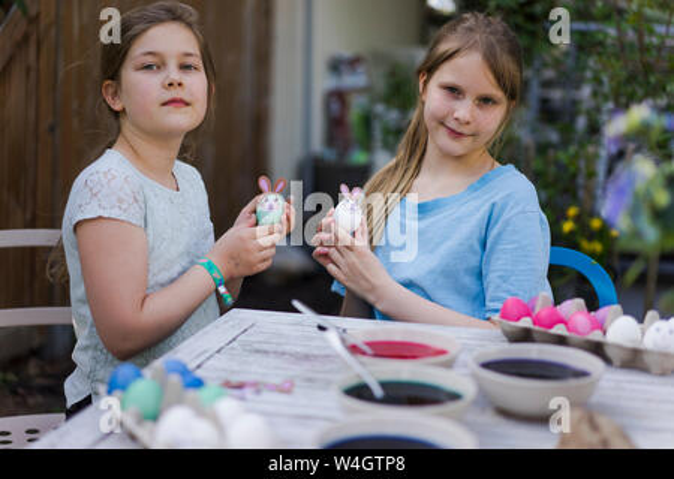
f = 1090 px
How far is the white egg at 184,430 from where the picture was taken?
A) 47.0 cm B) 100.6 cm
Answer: B)
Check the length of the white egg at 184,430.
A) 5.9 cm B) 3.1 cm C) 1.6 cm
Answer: A)
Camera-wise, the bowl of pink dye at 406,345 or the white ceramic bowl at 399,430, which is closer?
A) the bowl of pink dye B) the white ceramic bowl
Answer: B)
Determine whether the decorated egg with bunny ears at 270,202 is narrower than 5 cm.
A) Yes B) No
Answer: A)
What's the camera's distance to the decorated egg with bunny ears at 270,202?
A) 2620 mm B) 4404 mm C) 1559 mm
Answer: C)
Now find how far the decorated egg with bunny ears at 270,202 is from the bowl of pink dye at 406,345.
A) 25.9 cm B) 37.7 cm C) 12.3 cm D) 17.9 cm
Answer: B)
